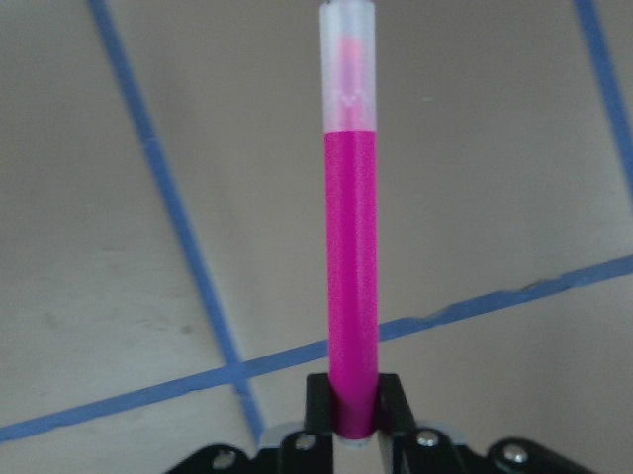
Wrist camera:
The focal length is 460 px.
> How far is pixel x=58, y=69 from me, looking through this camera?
245 millimetres.
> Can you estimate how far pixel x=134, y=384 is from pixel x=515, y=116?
257 millimetres.
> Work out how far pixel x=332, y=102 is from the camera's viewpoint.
125 millimetres.
